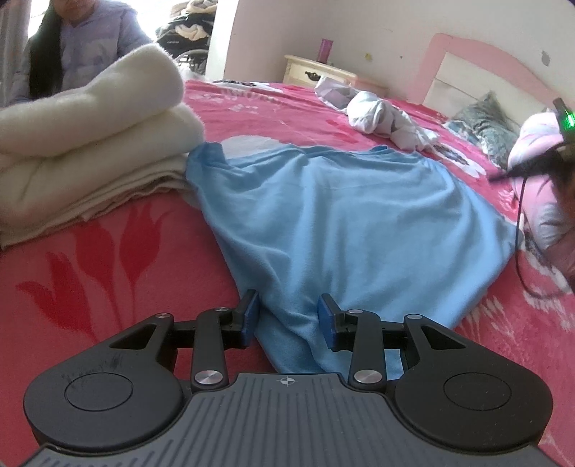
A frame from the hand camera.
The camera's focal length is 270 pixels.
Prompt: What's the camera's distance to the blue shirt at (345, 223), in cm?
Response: ~23.0 cm

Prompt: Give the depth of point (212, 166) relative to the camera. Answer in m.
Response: ~0.243 m

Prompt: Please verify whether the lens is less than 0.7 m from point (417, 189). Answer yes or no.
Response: yes

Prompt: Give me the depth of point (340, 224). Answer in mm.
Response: ~225 mm

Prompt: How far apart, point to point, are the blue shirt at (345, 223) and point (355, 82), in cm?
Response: ~127.1 cm

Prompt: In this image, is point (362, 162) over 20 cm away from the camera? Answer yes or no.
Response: yes

